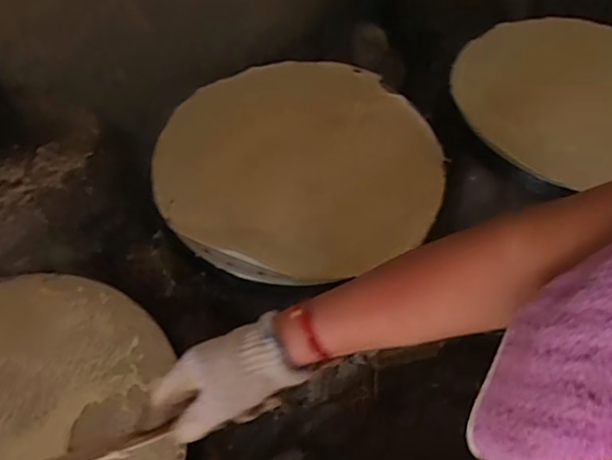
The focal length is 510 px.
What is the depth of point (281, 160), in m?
0.649
